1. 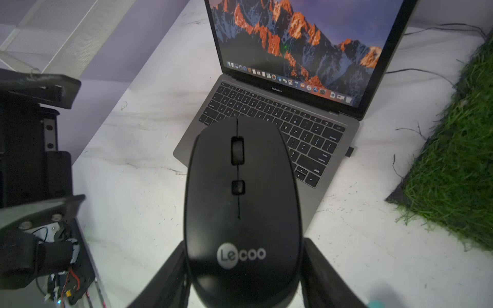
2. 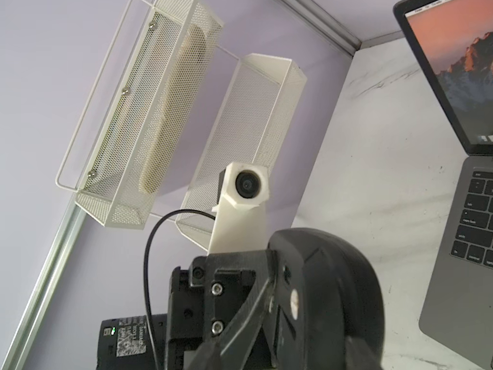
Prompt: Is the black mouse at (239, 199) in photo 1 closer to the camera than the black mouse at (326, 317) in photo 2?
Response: yes

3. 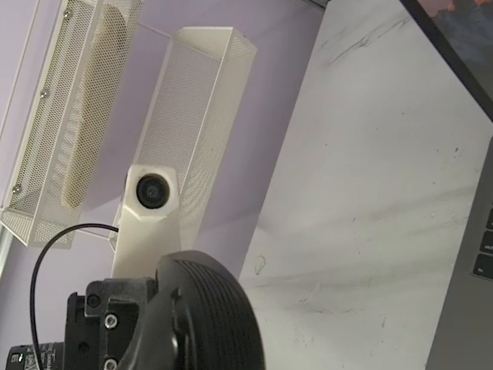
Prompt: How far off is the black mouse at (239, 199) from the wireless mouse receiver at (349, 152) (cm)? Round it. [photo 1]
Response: 24 centimetres

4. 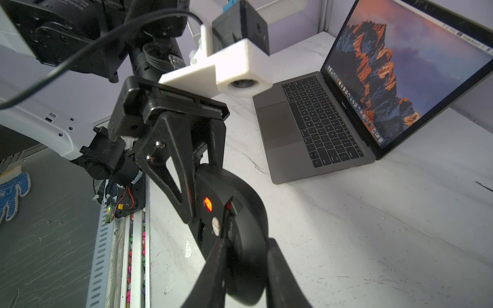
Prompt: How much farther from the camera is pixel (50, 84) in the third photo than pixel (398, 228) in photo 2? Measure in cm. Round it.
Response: 9 centimetres

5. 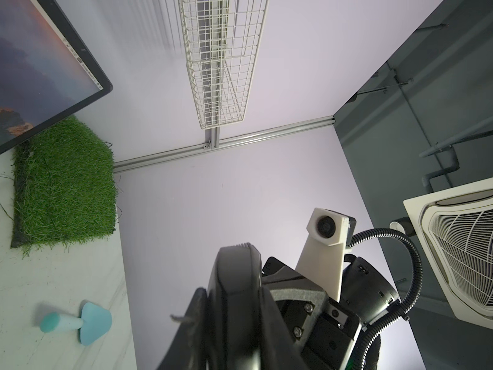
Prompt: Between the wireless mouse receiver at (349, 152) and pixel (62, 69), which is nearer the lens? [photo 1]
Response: the wireless mouse receiver at (349, 152)

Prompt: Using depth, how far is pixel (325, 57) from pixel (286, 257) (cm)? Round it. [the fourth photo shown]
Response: 56 centimetres

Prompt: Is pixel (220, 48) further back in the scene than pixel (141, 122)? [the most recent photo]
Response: no

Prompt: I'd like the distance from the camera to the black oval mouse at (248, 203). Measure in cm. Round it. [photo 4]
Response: 9 centimetres

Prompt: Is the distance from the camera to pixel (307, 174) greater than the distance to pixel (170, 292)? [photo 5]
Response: yes

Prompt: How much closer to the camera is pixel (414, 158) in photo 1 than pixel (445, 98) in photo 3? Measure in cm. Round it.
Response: 24 centimetres

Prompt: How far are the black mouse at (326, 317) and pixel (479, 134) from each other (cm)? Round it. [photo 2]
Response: 36 centimetres

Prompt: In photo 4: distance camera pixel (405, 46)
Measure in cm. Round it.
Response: 29 centimetres

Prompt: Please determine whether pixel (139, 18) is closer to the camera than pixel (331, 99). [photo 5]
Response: yes

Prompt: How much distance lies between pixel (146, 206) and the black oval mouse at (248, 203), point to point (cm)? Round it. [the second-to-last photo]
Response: 41 centimetres

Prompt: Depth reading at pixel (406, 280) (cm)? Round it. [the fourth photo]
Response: 25 centimetres

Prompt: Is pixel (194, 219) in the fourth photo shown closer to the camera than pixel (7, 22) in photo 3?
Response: yes

